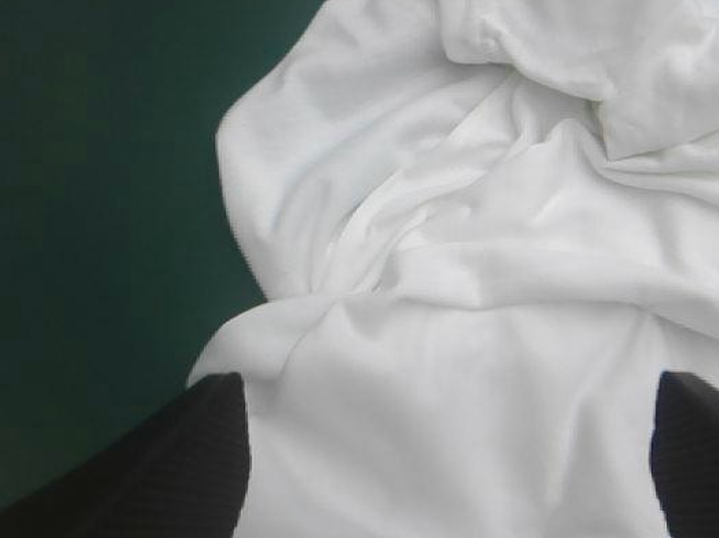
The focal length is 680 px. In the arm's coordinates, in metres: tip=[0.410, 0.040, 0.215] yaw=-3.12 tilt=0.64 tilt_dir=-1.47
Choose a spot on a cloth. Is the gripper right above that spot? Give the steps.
Cloth: pixel (526, 187)
Going straight down, the gripper lands at: (460, 428)
Gap right in the image ≈ 0.025 m
Gap up in the image ≈ 0.089 m
Image right, in the arm's axes = (cos(yaw), sin(yaw)) = (cos(-3.12), sin(-3.12)) = (-1.000, -0.022)
Image up, in the arm's axes = (-sin(yaw), cos(yaw)) = (0.022, -1.000)
Move = gap right * image right + gap up * image up = 0.025 * (-1.000, -0.022) + 0.089 * (0.022, -1.000) = (-0.023, -0.090) m
Goal = tip + move = (0.410, 0.040) + (-0.023, -0.090) = (0.387, -0.050) m
Length of the move = sqrt((-0.023)^2 + (-0.090)^2) = 0.093 m
Lined up (within 0.02 m)? 0.093 >= 0.02, so no
